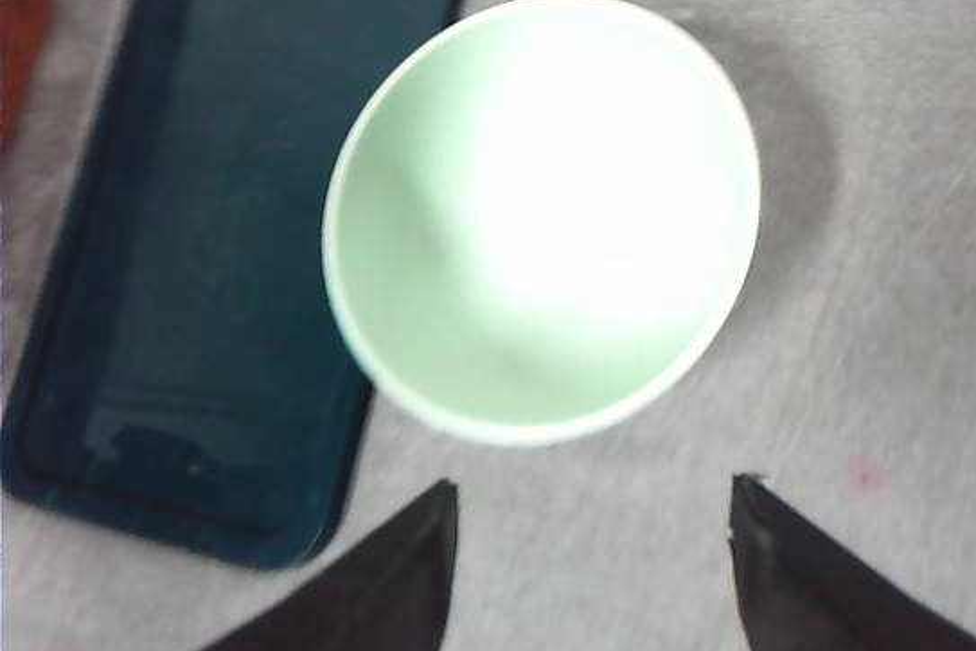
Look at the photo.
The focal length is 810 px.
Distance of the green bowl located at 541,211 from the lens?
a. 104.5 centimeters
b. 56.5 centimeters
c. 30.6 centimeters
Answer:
c. 30.6 centimeters
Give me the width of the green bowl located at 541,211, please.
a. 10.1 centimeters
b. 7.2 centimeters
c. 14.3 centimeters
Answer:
c. 14.3 centimeters
